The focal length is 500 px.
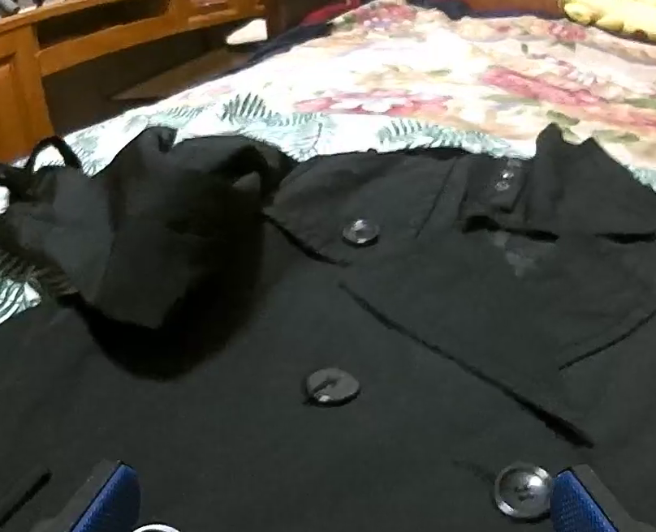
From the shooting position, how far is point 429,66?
0.921 metres

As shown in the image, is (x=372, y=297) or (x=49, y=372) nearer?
(x=49, y=372)

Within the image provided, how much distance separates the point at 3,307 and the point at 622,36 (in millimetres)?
1558

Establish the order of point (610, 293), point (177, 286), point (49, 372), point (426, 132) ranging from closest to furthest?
point (49, 372) < point (177, 286) < point (610, 293) < point (426, 132)

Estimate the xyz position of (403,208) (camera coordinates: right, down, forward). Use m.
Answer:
(0.050, -0.039, 0.333)

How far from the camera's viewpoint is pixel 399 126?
544 mm

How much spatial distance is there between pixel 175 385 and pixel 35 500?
0.077 metres

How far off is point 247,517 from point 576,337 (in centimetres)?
17.9

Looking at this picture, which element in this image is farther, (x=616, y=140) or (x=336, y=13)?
(x=336, y=13)

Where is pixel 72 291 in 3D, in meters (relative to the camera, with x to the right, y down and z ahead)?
(-0.137, 0.011, 0.245)

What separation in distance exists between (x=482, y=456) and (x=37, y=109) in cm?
127.3

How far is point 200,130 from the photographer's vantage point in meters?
0.543

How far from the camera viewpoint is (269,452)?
0.571 feet

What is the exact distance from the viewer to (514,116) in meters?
0.604

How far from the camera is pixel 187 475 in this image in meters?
0.161

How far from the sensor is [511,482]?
159mm

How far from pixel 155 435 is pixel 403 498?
9.5 cm

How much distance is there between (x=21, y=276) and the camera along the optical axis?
30.8cm

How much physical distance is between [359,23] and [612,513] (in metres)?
1.463

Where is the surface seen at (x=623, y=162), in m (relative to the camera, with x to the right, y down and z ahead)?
(0.316, -0.120, 0.465)

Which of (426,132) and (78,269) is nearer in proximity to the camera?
(78,269)

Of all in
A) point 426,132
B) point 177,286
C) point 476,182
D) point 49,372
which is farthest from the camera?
point 426,132

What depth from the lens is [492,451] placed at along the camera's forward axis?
174 mm
